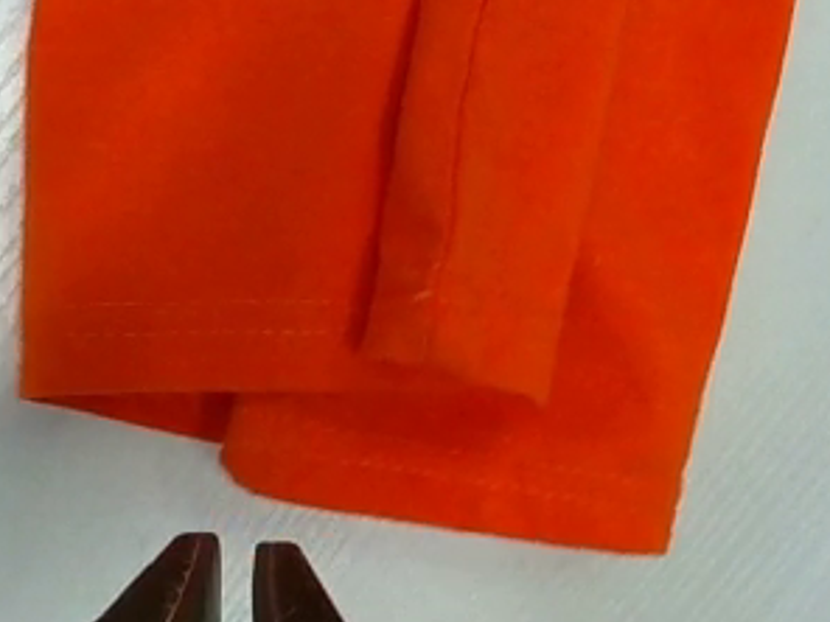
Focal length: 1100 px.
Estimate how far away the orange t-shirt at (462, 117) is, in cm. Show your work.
Physical size ≈ 15.8 cm
Opposite edges: (31, 68), (758, 151)
Size in the image = √((758 - 31)² + (151 - 68)²) = 732 px
Distance from the camera = focal length · physical size / size in the image = 1100 · 15.8 / 732 = 23.7 cm
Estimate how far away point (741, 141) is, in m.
0.241
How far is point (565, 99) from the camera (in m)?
0.223
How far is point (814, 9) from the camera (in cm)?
24.1
